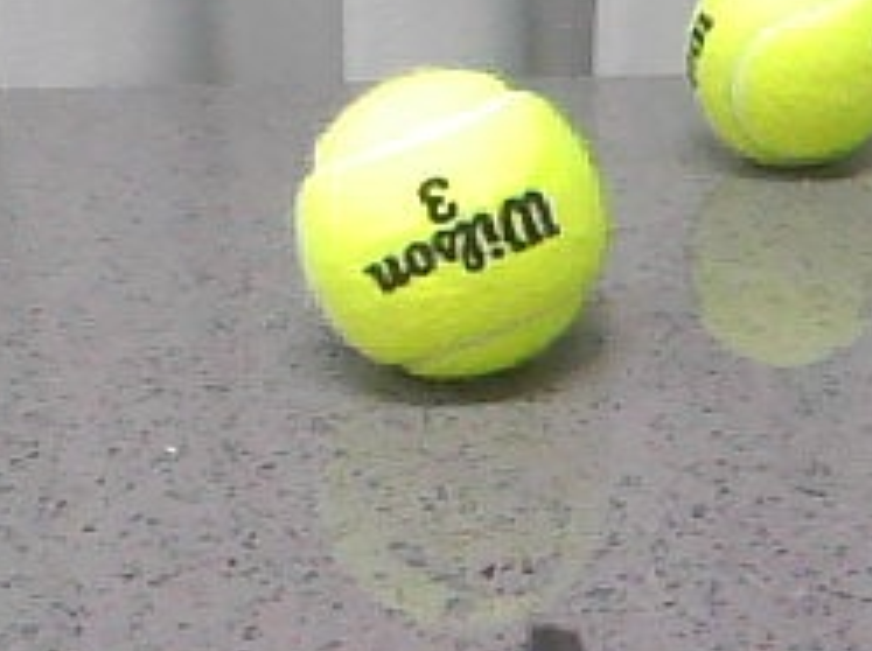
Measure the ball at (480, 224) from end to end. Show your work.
Real span ≈ 7.0 cm
Endpoints: (295, 224), (607, 224)
Apparent span = 607 - 295 = 312 px
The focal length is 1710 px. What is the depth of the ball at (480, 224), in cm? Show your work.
Depth = focal length * real span / apparent span = 1710 * 7.0 / 312 = 38.4 cm
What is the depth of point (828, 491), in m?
0.34
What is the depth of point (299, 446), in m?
0.37
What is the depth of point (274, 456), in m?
0.37
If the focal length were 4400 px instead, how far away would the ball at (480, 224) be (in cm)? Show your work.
Depth = focal length * real span / apparent span = 4400 * 7.0 / 312 = 98.7 cm
